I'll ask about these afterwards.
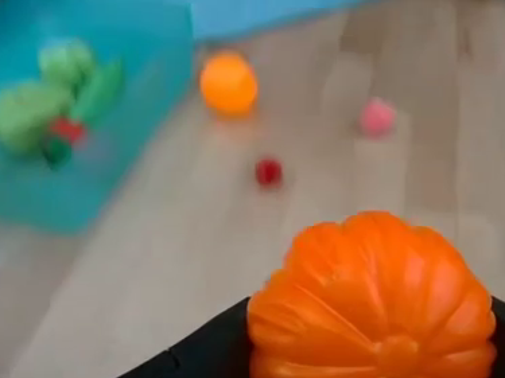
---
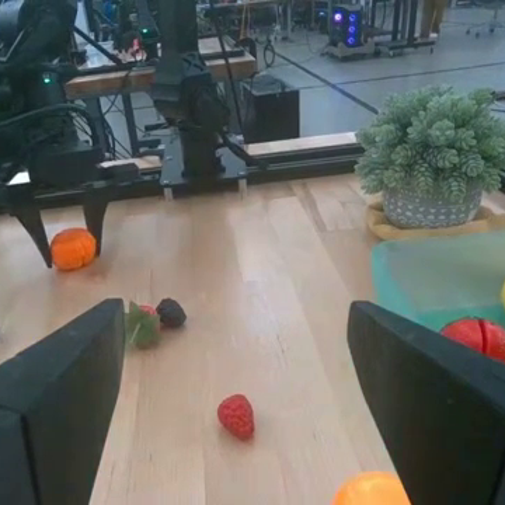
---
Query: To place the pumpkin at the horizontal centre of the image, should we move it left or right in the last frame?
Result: Right.
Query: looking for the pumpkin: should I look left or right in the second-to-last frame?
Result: Right.
